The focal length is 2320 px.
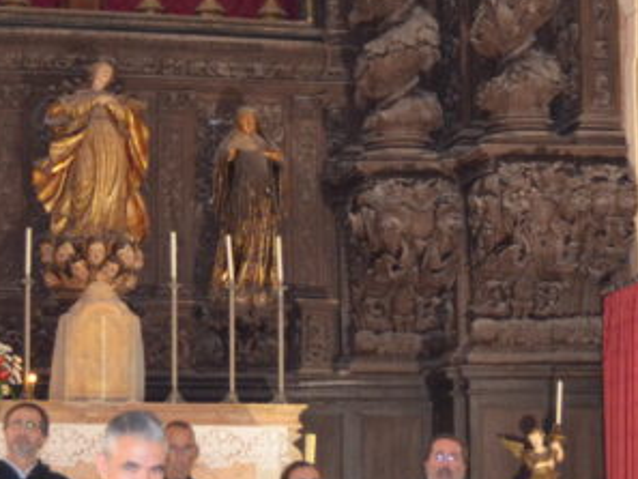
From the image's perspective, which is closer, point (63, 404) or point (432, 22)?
point (63, 404)

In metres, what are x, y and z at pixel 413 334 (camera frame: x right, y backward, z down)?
(0.74, -18.06, 0.74)

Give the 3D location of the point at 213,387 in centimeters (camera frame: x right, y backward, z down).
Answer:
(-82, -1810, 116)

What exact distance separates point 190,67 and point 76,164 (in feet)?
5.06

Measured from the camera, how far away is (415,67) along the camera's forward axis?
1825cm

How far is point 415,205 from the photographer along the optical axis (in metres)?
17.7

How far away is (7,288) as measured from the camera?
17881 mm

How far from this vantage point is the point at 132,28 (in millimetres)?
18537

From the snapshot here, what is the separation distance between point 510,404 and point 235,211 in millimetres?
2591

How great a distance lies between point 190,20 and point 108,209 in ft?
6.52

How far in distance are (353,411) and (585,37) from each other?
11.2 feet

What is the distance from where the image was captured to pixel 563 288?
17418mm

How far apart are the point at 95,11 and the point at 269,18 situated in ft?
4.68

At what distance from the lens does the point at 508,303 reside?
17447 mm

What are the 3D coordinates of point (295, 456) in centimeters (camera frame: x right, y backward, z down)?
(-16, -1592, 149)

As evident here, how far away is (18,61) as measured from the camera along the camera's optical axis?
59.9ft

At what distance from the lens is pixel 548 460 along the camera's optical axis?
53.7 feet

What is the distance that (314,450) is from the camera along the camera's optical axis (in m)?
17.3

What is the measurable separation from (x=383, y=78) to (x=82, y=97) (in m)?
2.42
